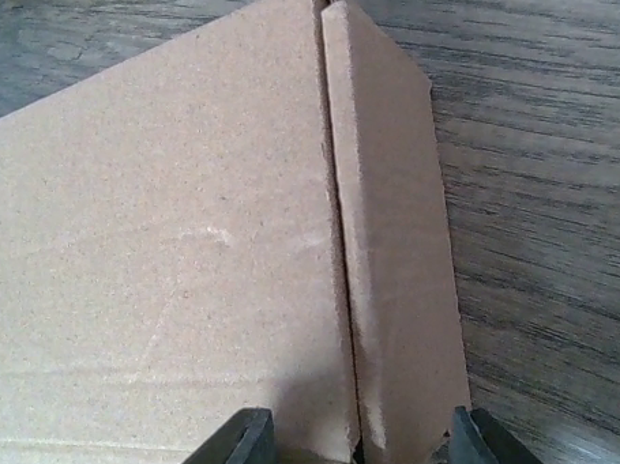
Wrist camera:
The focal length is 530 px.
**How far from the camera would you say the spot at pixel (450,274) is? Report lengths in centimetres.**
Around 13.2 centimetres.

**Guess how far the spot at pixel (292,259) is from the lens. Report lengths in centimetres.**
9.8 centimetres.

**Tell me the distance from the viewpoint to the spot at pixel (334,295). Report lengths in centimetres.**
About 9.2 centimetres from the camera.

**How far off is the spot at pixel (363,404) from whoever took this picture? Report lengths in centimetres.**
9.0 centimetres from the camera.

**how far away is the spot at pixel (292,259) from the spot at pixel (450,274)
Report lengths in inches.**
It comes to 2.0 inches.

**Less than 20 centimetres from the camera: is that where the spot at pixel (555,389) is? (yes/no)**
yes

